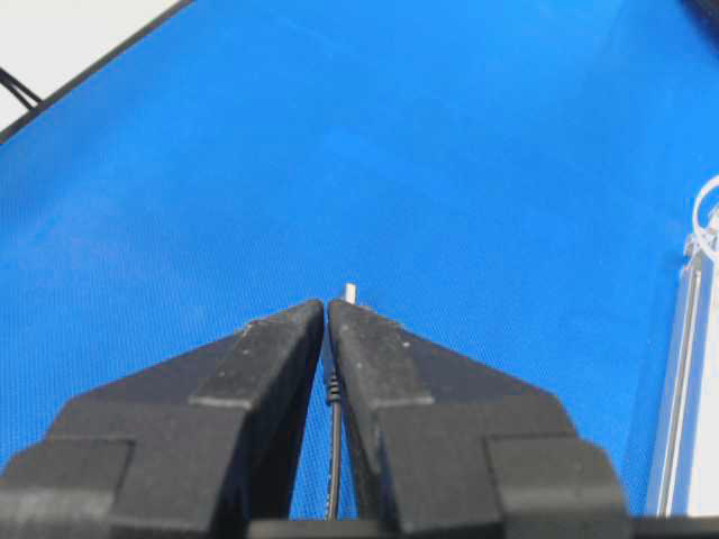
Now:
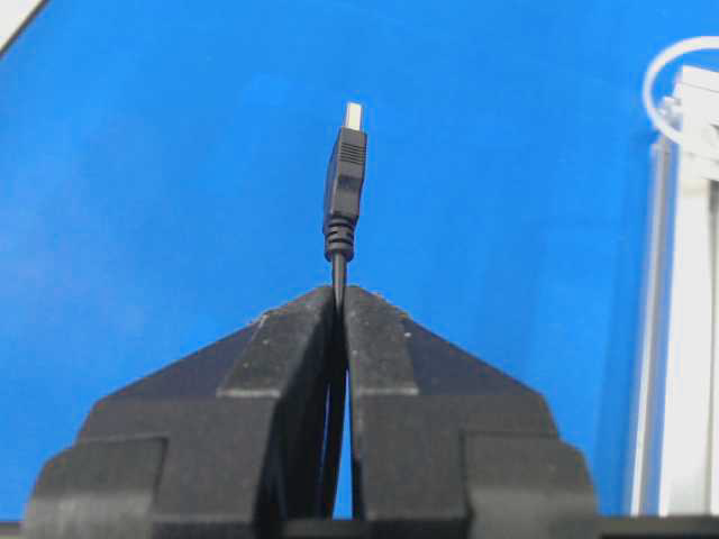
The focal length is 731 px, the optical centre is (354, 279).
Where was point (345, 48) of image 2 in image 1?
[422, 129]
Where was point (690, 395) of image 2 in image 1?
[704, 482]
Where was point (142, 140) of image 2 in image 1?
[230, 163]
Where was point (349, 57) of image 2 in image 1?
[425, 137]
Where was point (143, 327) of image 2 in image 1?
[204, 320]
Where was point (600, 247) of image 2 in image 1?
[629, 344]
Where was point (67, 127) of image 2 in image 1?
[165, 136]
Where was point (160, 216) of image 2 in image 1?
[235, 229]
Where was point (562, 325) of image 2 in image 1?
[587, 403]
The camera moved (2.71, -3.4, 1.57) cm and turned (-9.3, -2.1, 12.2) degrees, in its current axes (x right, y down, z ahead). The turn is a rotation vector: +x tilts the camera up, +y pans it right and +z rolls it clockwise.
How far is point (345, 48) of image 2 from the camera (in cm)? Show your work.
Same point in image 1: (422, 129)
Lens distortion: small
With the camera's turn undone = (422, 129) rotated by (9.3, 2.1, -12.2) degrees = (405, -15)
Disparity in y = -15 - 48 = -63 px
Pixels from centre = -15 - 279 = -294 px
Depth = (focal length * move down - pixels from centre * move ahead) / disparity = (731 * (-3.4) - (-294) * 1.57) / (-63) = (-2485.4 - (-461.58)) / (-63) = -2023.82 / (-63) = 32.1 cm
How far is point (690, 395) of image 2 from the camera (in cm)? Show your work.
Same point in image 1: (704, 482)
Lens distortion: small
With the camera's turn undone = (704, 482) rotated by (9.3, 2.1, -12.2) degrees = (751, 282)
Disparity in y = 282 - 395 = -113 px
Pixels from centre = 282 - 279 = 3 px
Depth = (focal length * move down - pixels from centre * move ahead) / disparity = (731 * (-3.4) - 3 * 1.57) / (-113) = (-2485.4 - 4.71) / (-113) = -2490.11 / (-113) = 22.0 cm
